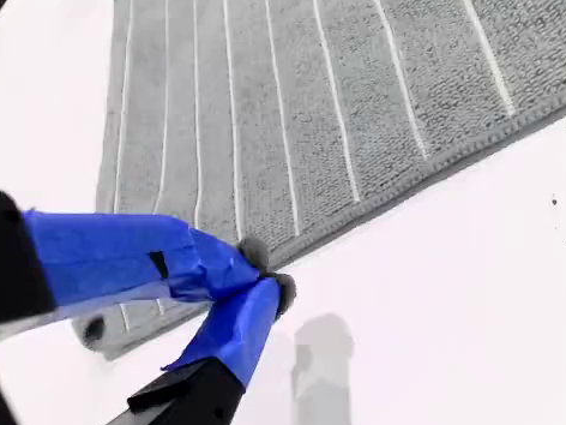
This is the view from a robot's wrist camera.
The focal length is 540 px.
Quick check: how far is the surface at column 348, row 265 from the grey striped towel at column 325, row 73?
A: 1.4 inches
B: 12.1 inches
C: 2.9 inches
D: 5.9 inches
C
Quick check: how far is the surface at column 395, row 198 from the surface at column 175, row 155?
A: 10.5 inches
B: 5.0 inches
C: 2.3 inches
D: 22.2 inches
B
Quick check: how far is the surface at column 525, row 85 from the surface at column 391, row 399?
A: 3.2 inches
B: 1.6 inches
A
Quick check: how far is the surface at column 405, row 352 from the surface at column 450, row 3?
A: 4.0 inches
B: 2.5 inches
A
